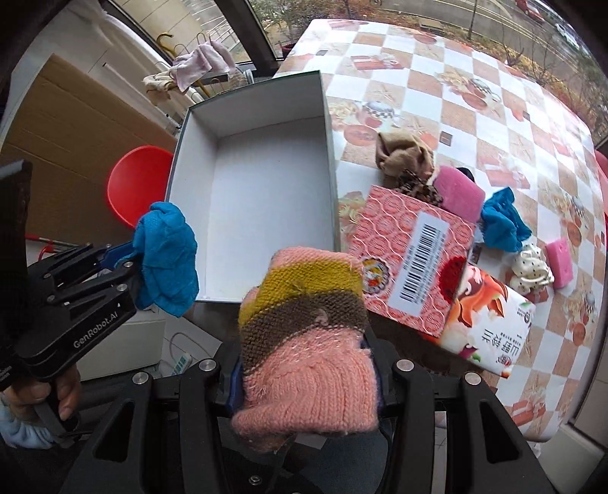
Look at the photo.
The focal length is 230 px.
farther object (point (280,88) | point (252,167)) = point (252,167)
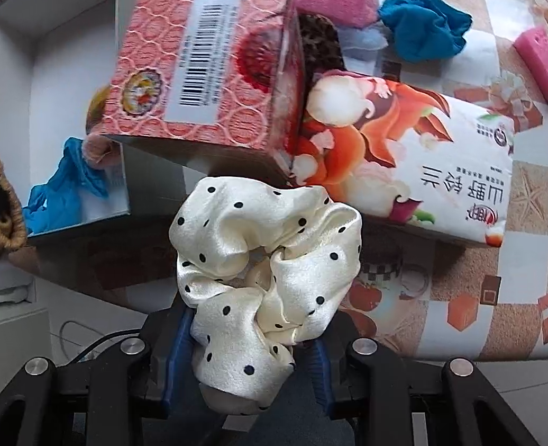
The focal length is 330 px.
farther object (point (445,251) | point (389,121)) = point (445,251)
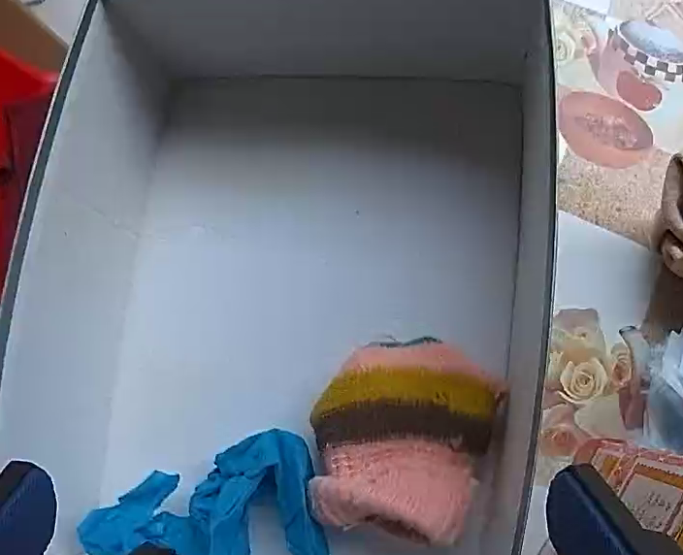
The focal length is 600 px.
farther object (point (629,543) | point (118,388)) = point (118,388)
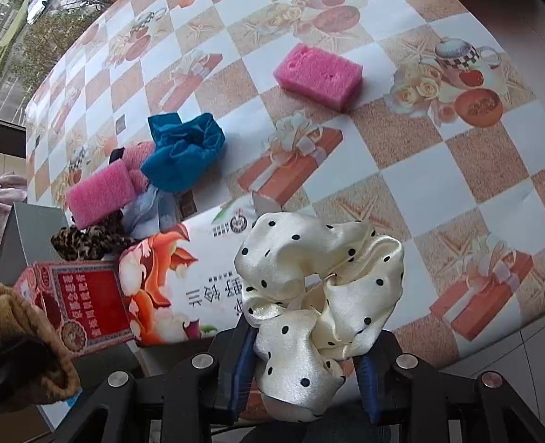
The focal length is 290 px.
farther object (point (375,360) | point (423,317)) = point (423,317)
